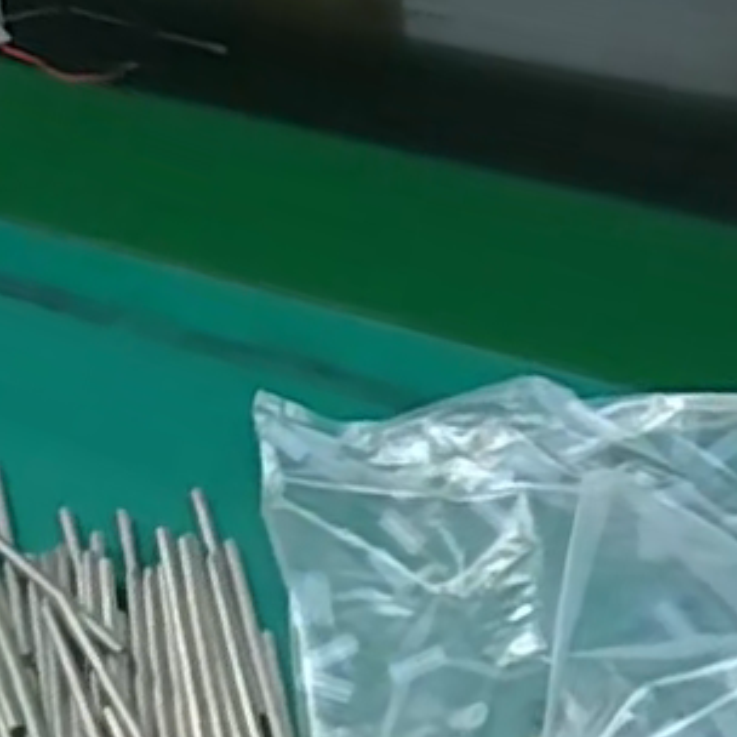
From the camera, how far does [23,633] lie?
1.636 ft

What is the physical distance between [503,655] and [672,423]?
0.13 meters

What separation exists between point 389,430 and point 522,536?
8.0cm

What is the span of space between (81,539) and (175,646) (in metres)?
0.07

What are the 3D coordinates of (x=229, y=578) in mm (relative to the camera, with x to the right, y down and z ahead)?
(-52, 78, 520)

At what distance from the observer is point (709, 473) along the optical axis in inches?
21.40

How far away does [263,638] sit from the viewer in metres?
0.50

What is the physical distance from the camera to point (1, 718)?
0.47 m

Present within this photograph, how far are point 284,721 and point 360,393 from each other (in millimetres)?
169

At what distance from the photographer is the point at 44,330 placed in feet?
2.06

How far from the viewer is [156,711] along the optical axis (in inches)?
18.77

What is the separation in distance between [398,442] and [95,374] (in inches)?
5.58

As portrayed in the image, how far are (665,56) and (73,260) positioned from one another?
1.48 m

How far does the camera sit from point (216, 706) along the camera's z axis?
1.572 ft

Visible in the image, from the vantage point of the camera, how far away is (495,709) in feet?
1.56

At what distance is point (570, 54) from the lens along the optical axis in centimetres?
199.1

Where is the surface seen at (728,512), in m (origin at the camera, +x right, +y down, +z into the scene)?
(0.134, 0.054, 0.532)

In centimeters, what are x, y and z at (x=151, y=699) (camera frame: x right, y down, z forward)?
(-7.4, 11.3, 48.0)
